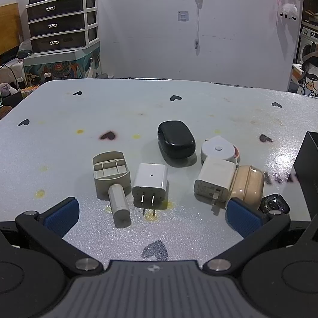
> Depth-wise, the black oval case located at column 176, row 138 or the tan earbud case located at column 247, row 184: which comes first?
Should be the tan earbud case.
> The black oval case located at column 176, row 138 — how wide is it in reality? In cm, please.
About 5.3 cm, judging by the image.
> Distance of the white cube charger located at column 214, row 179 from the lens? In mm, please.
268 mm or so.
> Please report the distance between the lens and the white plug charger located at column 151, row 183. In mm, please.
Roughly 269 mm.
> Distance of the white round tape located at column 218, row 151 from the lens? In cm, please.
That's 31.7 cm.
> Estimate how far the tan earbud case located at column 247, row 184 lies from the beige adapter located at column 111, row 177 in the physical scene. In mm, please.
It comes to 168 mm.
